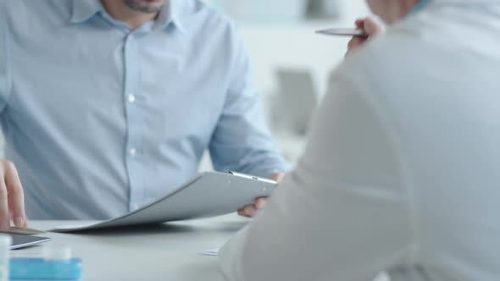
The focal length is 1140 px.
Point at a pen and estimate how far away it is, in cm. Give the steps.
Pixel: (342, 32)
Endpoints: (316, 31), (367, 35)
Apparent size = √((367 − 316)² + (35 − 31)²) = 51 px
Actual size ≈ 7.0 cm
Depth = focal length × actual size ÷ apparent size = 1140 × 7.0 ÷ 51 = 156.5 cm
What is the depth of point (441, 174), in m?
1.142
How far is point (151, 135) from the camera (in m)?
2.052
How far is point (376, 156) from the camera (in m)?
1.138
